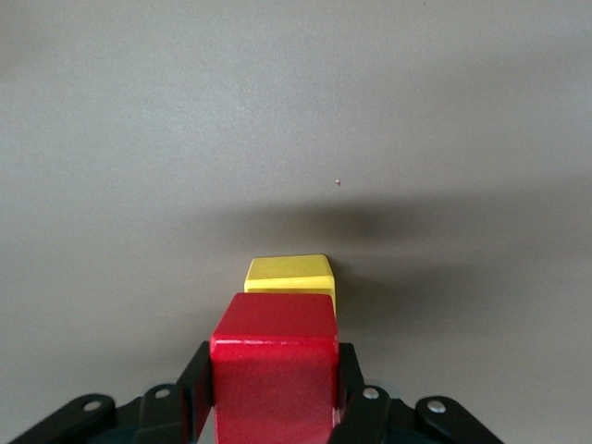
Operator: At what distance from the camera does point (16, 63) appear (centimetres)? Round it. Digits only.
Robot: 21
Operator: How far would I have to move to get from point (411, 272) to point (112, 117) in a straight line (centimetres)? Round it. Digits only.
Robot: 21
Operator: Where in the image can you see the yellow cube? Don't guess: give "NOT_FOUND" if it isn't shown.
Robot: (289, 274)
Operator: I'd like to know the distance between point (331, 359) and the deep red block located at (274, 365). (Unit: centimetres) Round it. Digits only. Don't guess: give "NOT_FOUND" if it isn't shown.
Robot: 2
